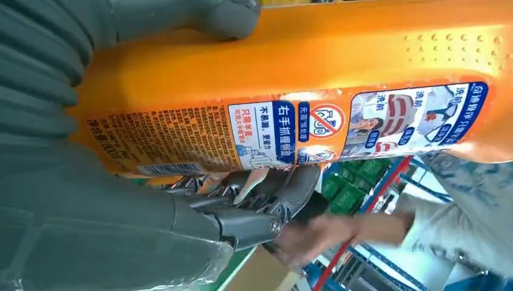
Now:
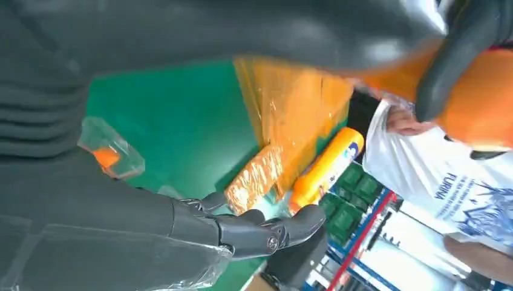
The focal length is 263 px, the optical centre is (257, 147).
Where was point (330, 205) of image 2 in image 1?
[333, 185]
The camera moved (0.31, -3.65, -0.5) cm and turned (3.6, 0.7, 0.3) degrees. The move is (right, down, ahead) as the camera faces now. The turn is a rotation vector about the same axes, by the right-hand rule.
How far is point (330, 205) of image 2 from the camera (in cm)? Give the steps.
Same point in image 1: (333, 185)
Lens distortion: small
Corrected for the turn = (333, 185) rotated by (-3.6, -0.7, -0.3) degrees = (331, 201)
Parallax in y = 201 - 205 = -4 px, too small to triangulate
Depth by eye ~ 305.9 cm
